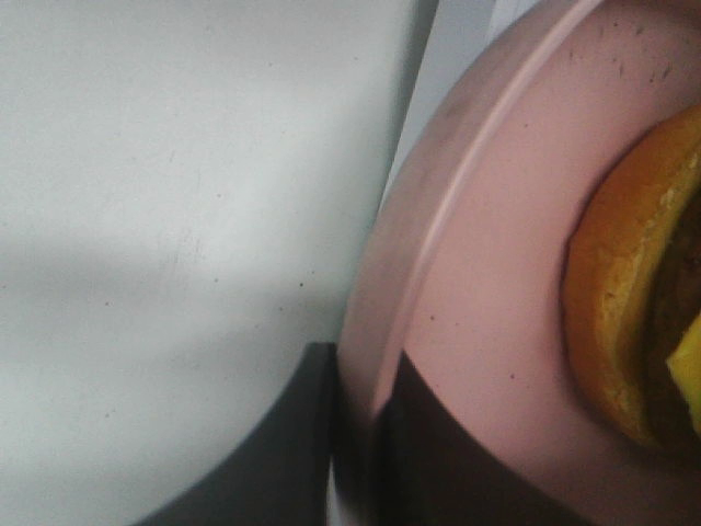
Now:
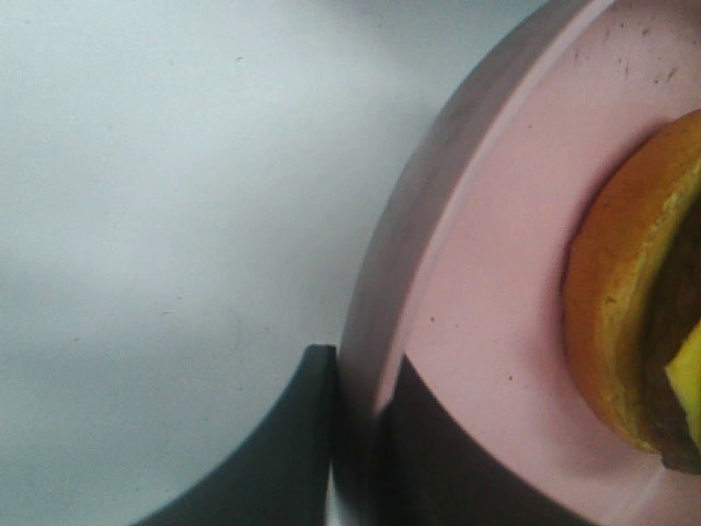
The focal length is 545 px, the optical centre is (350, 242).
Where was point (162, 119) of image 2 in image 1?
out of view
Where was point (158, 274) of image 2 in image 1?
out of view
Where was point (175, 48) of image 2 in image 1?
out of view
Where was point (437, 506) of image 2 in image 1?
on the gripper
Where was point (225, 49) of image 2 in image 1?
out of view
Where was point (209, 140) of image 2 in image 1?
out of view
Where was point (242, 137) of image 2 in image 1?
out of view
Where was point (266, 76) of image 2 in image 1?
out of view
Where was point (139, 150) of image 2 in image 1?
out of view
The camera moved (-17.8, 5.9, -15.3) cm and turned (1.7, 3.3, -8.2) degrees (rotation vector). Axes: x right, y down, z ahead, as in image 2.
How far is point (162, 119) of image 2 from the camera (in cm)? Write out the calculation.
Match in image 1: out of view, so can't triangulate
Depth by eye ~ 20.3 cm
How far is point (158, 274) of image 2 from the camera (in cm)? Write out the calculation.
Match in image 1: out of view, so can't triangulate
Depth by eye ~ 21.4 cm
